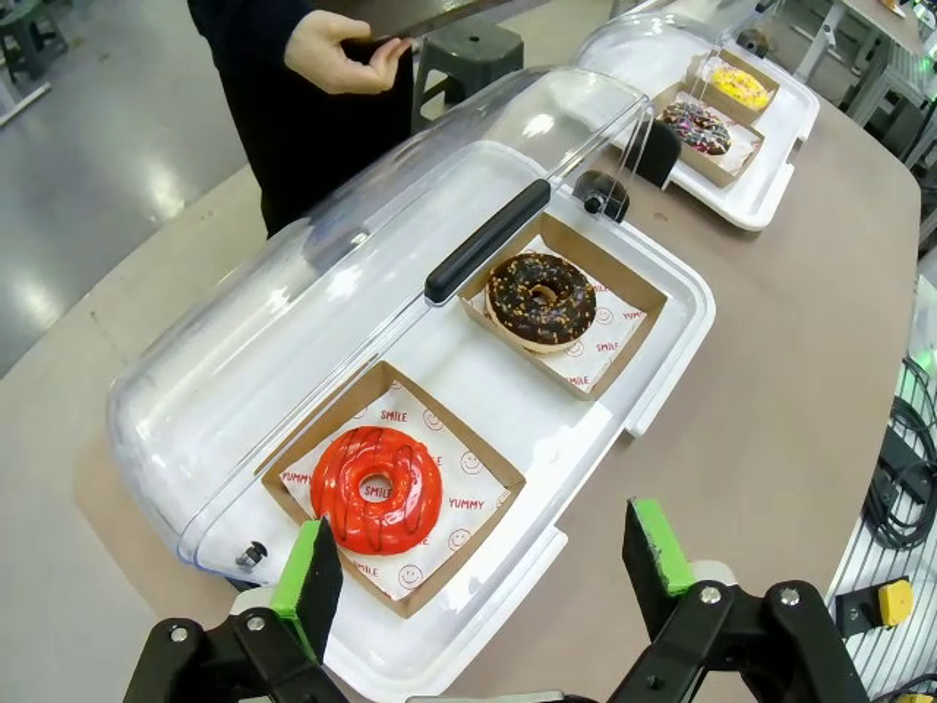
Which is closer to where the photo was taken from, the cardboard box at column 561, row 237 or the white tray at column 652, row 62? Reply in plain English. In the depth comparison of the cardboard box at column 561, row 237 and the white tray at column 652, row 62, the closer one is the cardboard box.
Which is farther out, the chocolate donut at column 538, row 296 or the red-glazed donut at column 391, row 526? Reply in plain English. Of the chocolate donut at column 538, row 296 and the red-glazed donut at column 391, row 526, the more remote from the camera is the chocolate donut.
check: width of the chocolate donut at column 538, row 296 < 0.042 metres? Nope.
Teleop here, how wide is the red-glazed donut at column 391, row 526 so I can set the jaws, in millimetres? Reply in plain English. The red-glazed donut at column 391, row 526 is roughly 92 millimetres across.
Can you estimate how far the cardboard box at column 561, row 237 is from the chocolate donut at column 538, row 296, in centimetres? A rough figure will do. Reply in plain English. The real-world distance between the chocolate donut at column 538, row 296 and the cardboard box at column 561, row 237 is approximately 7 centimetres.
